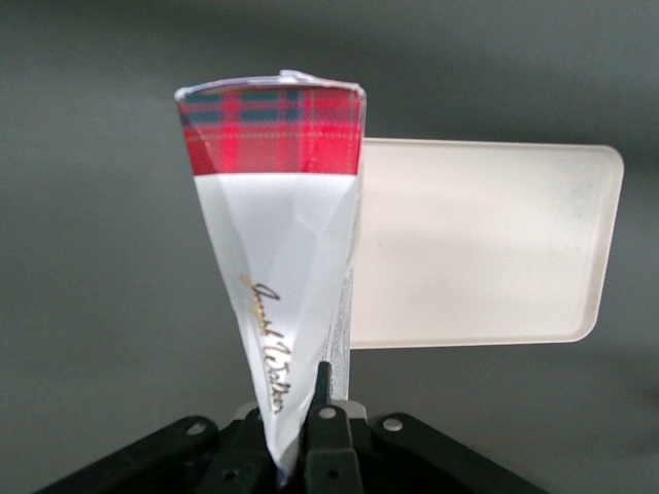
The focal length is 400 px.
Work out how far the spot at pixel 393,57 is from the camera's viewpoint. Use a full sentence.
From where the picture was taken, the spot at pixel 393,57 is about 18.1 inches away.
Can you tell if the spot at pixel 551,129 is closer to the camera than the spot at pixel 326,389? Return a boolean.
False
closer to camera: the spot at pixel 630,427 or the spot at pixel 196,117? Use a full sentence.
Between the spot at pixel 630,427 and the spot at pixel 196,117, the one that comes first in depth is the spot at pixel 196,117.
Can you tell how far the spot at pixel 233,43 is from the camera? Use a full sentence.
The spot at pixel 233,43 lies at roughly 17.3 inches from the camera.
depth of the spot at pixel 355,447
Use a full sentence.
Along the camera's viewing axis, the spot at pixel 355,447 is 4.2 inches out.
Find the distance between the spot at pixel 393,57 and the spot at pixel 233,43. Use a full sentence.
The Euclidean distance from the spot at pixel 393,57 to the spot at pixel 233,43 measures 7.2 inches.
